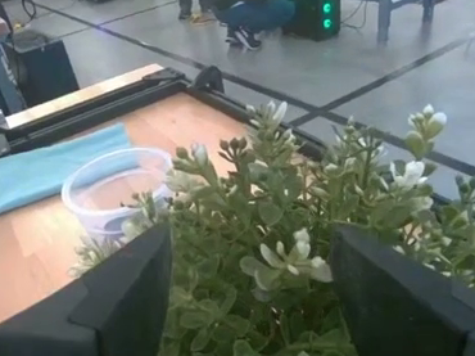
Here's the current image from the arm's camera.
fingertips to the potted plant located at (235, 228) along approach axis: 18 mm.
